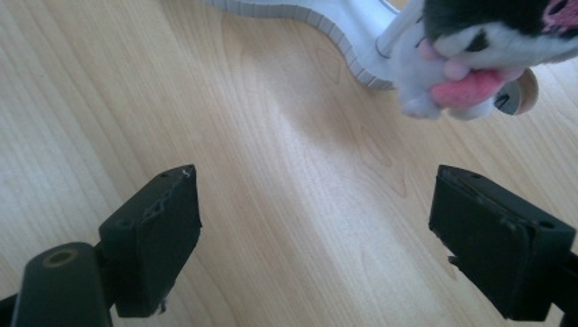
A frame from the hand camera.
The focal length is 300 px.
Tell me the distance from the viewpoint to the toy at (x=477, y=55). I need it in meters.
Along the camera's viewing axis, the toy at (x=477, y=55) is 0.127 m out.
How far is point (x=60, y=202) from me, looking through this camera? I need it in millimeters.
Seen from the camera, point (x=60, y=202) lies at a depth of 191 mm.
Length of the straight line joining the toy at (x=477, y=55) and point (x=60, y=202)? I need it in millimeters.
Point (x=60, y=202) lies at a distance from the toy at (x=477, y=55) of about 249 mm.
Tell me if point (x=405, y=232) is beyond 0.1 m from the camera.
yes
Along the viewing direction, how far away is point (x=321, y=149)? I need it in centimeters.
Measured from the camera, point (x=321, y=149) is 21.7 cm away.
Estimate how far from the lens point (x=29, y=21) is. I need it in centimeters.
Measured from the camera, point (x=29, y=21) is 20.1 cm away.
